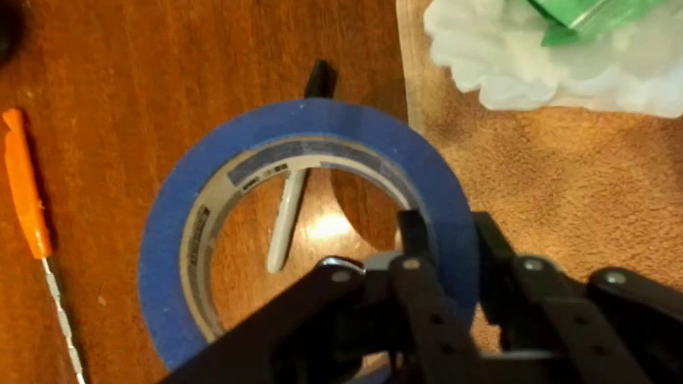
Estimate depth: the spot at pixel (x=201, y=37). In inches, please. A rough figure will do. 13 in
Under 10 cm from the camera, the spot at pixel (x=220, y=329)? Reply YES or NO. NO
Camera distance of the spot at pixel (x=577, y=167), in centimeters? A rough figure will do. 27 cm
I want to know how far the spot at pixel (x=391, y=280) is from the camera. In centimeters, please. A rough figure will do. 12 cm
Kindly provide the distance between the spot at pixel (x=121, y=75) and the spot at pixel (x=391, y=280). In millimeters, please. 281 mm
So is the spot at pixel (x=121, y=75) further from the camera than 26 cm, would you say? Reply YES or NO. YES
